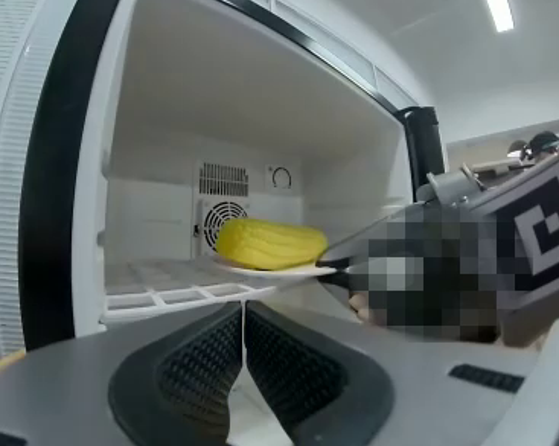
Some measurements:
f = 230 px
In this picture, how far from the camera is the point at (x=122, y=218)? Measure in cm. -> 23.4
In this picture, how far from the camera is the point at (x=404, y=67)? Measure in cm. -> 224.3
In this picture, how far from the camera is the point at (x=84, y=248)? Measure in cm. -> 6.8
In this picture, how far from the camera is the point at (x=271, y=215)? Measure in cm. -> 39.6
In this picture, how far from the camera is the point at (x=317, y=113)? Measure in cm. -> 25.1
